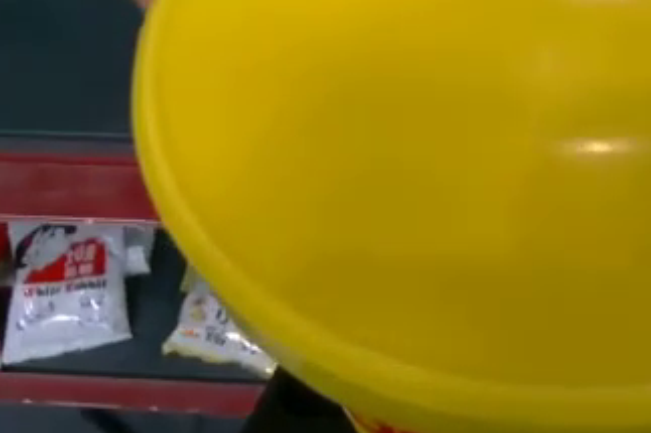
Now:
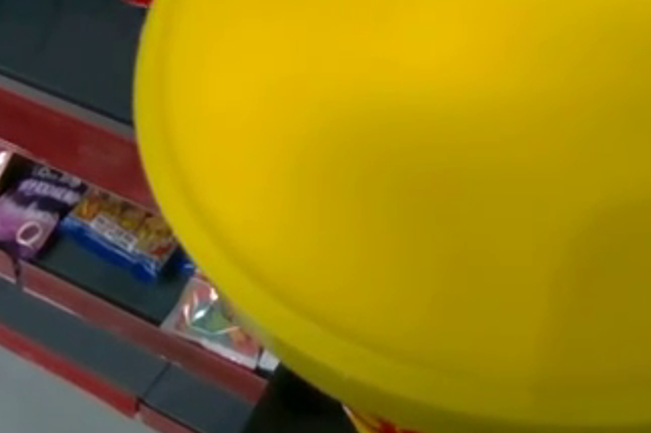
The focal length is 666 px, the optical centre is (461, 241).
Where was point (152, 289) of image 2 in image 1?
out of view
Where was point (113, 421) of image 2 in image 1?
out of view
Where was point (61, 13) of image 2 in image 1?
out of view
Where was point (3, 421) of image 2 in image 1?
out of view
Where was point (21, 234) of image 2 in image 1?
out of view
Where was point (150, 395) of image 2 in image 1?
out of view
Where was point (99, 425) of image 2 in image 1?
out of view
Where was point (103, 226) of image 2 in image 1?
out of view
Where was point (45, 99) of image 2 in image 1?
out of view
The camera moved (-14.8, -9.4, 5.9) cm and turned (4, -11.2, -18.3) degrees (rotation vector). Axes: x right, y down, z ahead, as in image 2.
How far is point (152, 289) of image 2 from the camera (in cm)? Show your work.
Match in image 1: out of view, so can't triangulate
Depth by eye ~ 78.7 cm
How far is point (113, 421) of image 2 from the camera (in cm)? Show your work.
Match in image 1: out of view, so can't triangulate
Depth by eye ~ 121.1 cm
